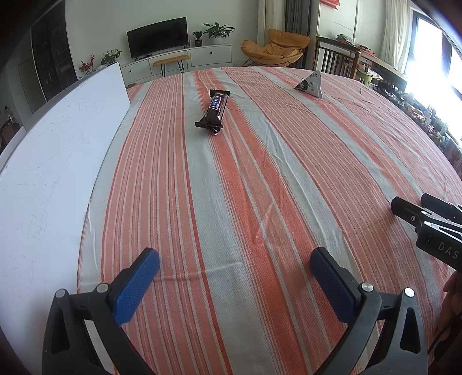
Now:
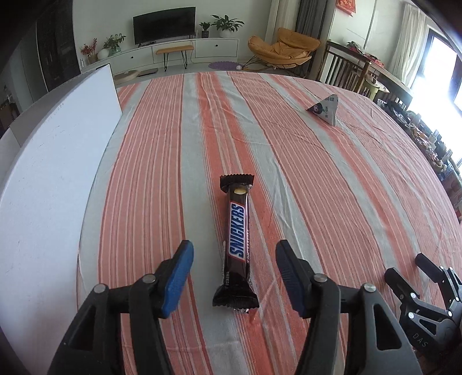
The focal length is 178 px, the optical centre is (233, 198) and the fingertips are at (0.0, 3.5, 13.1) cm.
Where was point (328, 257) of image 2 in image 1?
[325, 185]
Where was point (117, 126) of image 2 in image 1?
[127, 113]
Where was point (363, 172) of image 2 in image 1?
[351, 129]
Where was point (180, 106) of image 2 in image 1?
[182, 93]
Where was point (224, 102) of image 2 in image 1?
[220, 87]
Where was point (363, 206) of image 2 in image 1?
[354, 151]
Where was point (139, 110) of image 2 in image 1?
[146, 100]
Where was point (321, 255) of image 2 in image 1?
[318, 183]
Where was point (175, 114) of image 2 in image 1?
[178, 98]
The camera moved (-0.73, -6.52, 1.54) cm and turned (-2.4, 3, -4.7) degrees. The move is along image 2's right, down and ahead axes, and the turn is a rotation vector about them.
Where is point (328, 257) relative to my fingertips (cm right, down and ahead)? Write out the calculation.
Same point in image 1: (325, 185)
Lens distortion: too large to triangulate
Depth ≈ 13.8 cm
Right of the camera ≈ 8.6 cm
Down from the camera ≈ 5.3 cm
From the fingertips = (right, down, depth) − fingertips = (8.6, 5.3, 13.8) − (0.0, 3.5, 13.1) = (8.6, 1.8, 0.7) cm
Would closing now pinch that exact spot? no
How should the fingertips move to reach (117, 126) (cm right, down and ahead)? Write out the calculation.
Same point in image 1: (127, 113)
Lens distortion: too large to triangulate
Depth ≈ 22.0 cm
Right of the camera ≈ -18.2 cm
Down from the camera ≈ -11.4 cm
From the fingertips = (right, down, depth) − fingertips = (-18.2, -11.4, 22.0) − (0.0, 3.5, 13.1) = (-18.2, -14.9, 8.9) cm
Would closing now pinch that exact spot? no
